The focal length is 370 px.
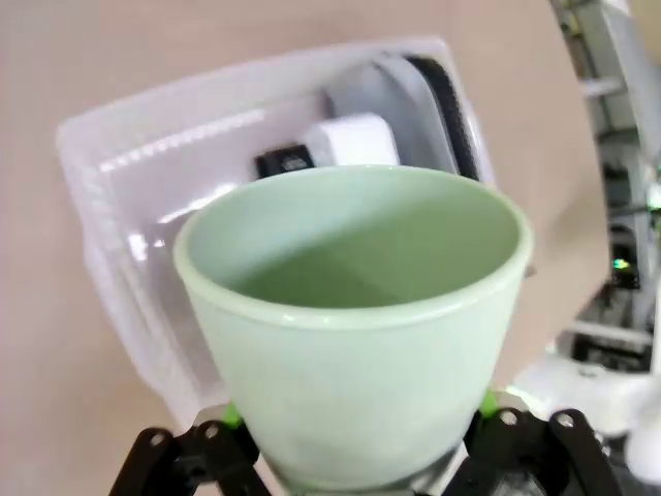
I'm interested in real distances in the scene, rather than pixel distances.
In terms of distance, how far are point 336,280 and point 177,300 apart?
177 millimetres

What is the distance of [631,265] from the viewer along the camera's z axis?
1262 mm

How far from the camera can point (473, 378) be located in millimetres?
74

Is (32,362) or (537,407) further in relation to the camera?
(537,407)

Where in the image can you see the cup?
(356, 310)

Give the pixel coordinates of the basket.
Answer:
[114,206]

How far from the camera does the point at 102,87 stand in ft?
0.731

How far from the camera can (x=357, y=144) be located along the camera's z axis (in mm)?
242

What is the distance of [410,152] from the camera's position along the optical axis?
25.2 centimetres

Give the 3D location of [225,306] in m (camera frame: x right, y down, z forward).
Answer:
(-0.018, 0.009, 0.061)

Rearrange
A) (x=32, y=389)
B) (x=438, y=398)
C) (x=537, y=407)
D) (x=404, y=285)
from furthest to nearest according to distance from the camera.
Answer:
(x=537, y=407) > (x=32, y=389) > (x=404, y=285) > (x=438, y=398)

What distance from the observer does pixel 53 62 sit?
20.0cm

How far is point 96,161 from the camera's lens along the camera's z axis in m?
0.217

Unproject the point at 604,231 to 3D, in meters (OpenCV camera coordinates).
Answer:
(0.518, -0.041, 0.575)

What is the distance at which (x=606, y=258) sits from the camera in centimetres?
58.6

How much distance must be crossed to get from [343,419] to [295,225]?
6.5 cm

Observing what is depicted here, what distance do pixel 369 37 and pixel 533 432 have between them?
352 millimetres

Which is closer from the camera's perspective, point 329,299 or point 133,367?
point 329,299

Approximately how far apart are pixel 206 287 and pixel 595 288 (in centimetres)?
71.2
